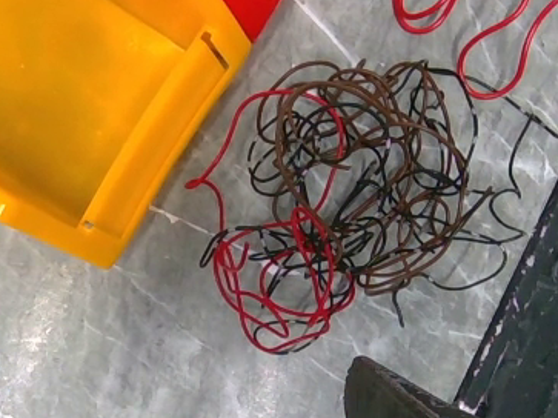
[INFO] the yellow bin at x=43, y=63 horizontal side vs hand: left
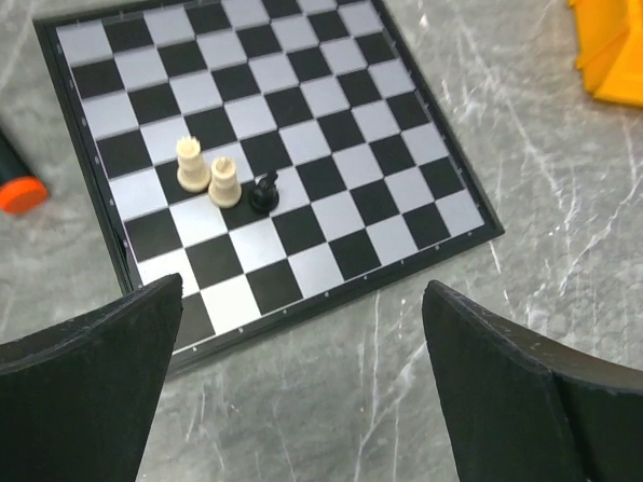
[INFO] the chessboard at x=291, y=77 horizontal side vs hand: left
